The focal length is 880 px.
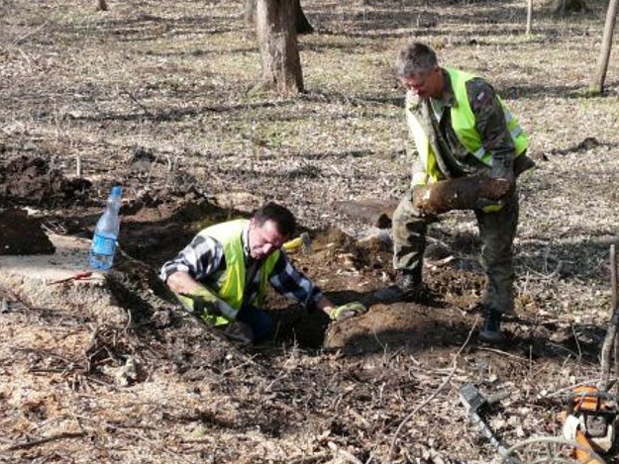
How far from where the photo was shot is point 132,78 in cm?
1191

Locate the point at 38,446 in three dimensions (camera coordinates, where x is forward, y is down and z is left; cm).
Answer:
(363, 84, 105)

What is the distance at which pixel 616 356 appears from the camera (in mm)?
3784

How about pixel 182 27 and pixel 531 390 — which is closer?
pixel 531 390

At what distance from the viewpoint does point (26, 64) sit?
12.3m

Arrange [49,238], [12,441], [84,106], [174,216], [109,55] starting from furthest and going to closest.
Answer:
[109,55], [84,106], [174,216], [49,238], [12,441]

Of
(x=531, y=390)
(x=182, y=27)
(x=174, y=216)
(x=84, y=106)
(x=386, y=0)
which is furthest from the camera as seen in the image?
(x=386, y=0)

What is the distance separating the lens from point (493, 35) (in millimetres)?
16287

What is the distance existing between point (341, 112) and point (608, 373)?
22.1 ft

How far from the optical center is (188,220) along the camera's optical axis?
22.3 feet

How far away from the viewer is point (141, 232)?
648cm

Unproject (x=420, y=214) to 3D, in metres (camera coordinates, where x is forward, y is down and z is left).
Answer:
(5.28, -0.11, -0.67)

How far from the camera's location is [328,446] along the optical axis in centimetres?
381

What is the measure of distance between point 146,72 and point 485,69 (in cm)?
508

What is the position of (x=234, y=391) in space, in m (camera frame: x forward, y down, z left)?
(4.18, 0.74, 0.34)

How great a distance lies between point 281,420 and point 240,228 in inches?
55.0

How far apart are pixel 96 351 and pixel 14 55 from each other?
9.32 metres

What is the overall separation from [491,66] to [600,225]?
7198 millimetres

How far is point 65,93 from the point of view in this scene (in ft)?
35.8

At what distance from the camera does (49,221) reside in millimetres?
6255

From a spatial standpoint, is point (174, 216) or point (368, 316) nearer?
point (368, 316)

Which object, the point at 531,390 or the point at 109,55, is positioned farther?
the point at 109,55

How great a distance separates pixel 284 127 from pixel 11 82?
12.5ft
